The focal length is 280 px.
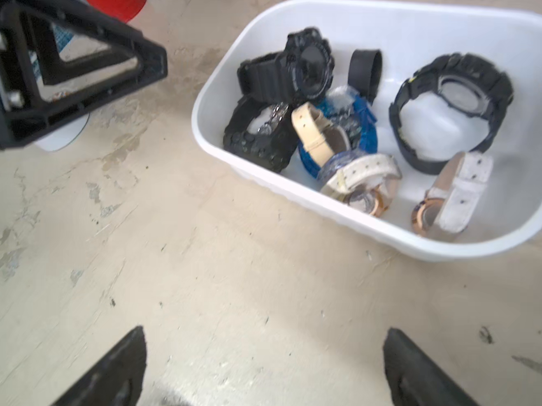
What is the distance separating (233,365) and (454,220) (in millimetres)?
180

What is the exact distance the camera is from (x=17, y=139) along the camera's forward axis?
0.12 m

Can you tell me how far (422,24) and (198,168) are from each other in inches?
9.24

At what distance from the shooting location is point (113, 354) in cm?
8.0

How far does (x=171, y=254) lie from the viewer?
0.884ft

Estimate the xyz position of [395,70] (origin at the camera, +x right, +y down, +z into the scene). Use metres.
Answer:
(0.114, -0.114, 0.253)

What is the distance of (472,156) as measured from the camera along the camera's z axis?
0.15 metres

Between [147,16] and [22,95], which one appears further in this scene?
[147,16]

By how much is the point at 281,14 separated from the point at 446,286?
10.15 inches

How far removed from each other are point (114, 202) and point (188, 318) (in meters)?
0.16

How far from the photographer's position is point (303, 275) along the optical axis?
0.742ft

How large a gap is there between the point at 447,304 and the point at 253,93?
204 mm

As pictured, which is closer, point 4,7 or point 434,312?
point 4,7

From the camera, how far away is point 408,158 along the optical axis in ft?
0.72

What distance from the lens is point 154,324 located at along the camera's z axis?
247 millimetres

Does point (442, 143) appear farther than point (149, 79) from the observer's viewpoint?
Yes

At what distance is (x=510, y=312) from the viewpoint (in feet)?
0.59

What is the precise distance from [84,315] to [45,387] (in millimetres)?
62

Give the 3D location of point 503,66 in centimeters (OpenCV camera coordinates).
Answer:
(16.7, -9.1, 19.9)

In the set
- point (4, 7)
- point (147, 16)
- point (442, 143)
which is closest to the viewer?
point (4, 7)

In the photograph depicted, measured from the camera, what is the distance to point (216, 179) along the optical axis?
0.944ft

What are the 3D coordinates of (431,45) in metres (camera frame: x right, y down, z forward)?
(0.128, -0.117, 0.219)

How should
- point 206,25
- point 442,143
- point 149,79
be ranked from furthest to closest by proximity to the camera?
point 206,25, point 442,143, point 149,79
